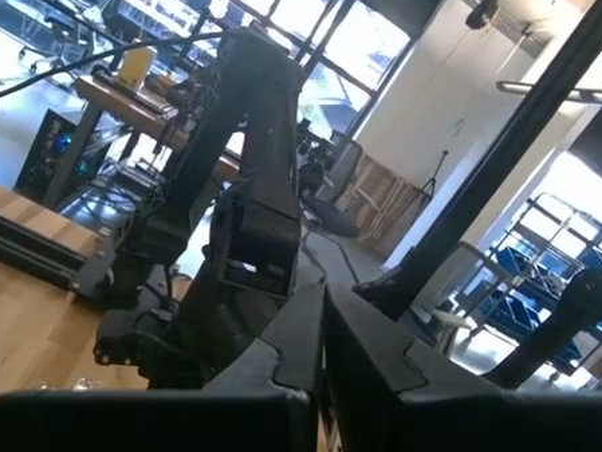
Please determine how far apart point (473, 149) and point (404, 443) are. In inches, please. 200.7
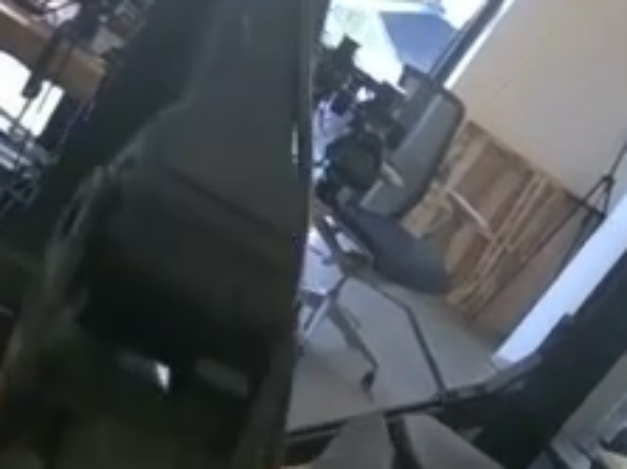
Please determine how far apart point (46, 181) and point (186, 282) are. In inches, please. 12.0
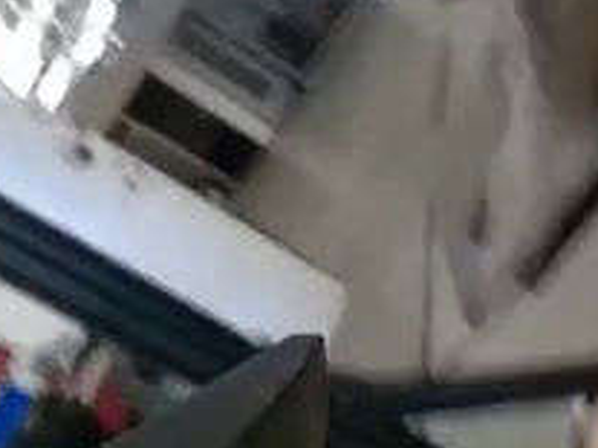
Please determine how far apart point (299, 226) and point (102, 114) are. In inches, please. 44.3
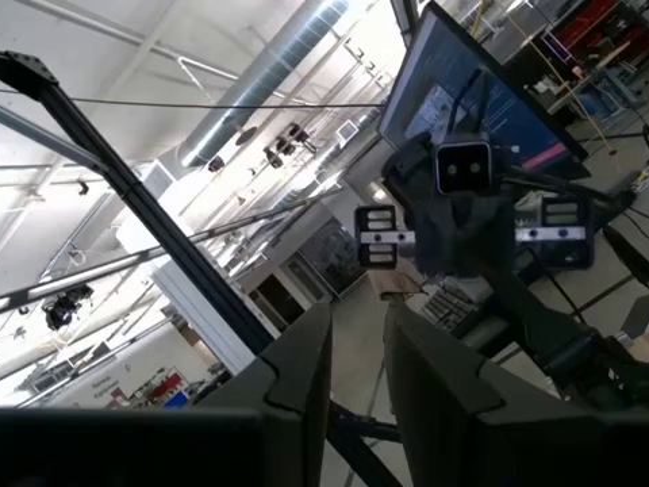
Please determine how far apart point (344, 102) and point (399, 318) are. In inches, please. 209.2
